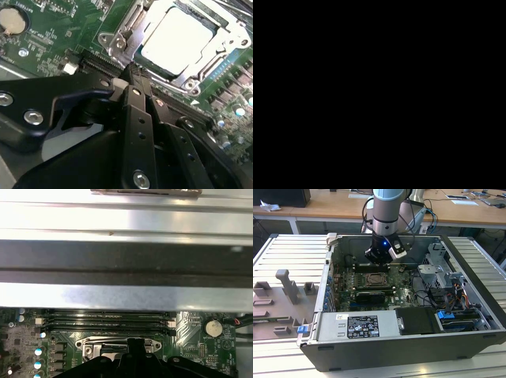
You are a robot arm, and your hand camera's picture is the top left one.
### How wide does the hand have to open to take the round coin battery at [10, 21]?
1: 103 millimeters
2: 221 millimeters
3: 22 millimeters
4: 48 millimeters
3

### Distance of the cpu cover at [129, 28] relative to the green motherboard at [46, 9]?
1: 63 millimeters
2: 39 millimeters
1

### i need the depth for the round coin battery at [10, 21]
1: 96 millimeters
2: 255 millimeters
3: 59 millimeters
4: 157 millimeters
4

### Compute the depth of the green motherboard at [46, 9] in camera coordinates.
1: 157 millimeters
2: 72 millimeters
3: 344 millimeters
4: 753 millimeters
1

